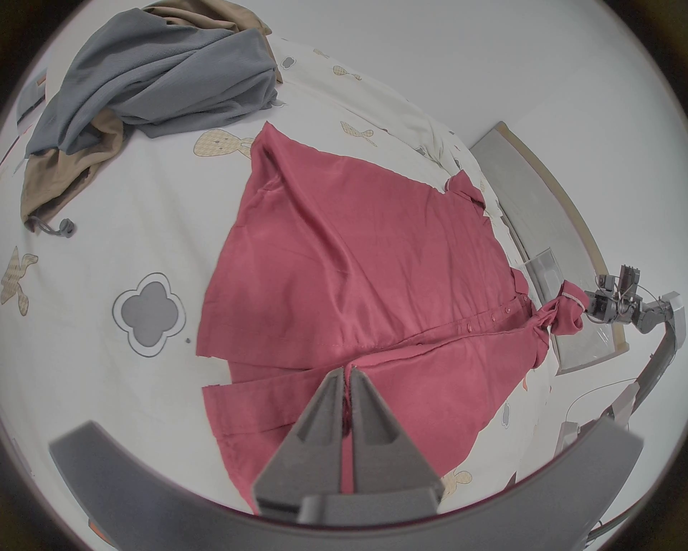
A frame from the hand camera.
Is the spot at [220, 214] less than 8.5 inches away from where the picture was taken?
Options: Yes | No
Yes
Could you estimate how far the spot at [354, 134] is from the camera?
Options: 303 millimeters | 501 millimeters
303 millimeters
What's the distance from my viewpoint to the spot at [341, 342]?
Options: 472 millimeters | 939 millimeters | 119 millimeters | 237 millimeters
119 millimeters
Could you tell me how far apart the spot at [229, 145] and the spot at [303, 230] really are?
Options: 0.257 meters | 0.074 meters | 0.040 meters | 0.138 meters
0.138 meters
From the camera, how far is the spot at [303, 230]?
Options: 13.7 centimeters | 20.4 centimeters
13.7 centimeters
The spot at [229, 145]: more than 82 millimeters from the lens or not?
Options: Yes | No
Yes
